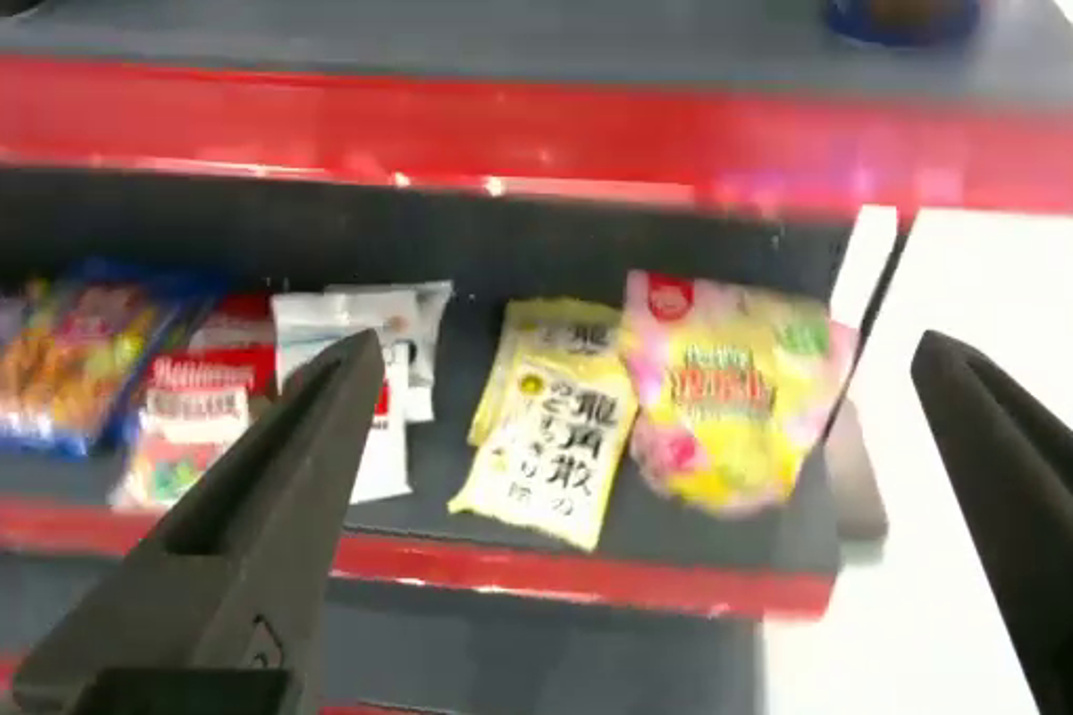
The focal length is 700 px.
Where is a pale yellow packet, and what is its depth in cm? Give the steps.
Location: (550, 411)
Edge pixels: (498, 422), (619, 459)
Apparent span = √((619 - 498)² + (459 - 422)²) = 127 px
Actual span ≈ 11.6 cm
Depth = focal length × actual span / apparent span = 700 × 11.6 / 127 = 63.9 cm
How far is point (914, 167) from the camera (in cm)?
26.0
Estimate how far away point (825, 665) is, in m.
1.053
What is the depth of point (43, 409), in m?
0.647
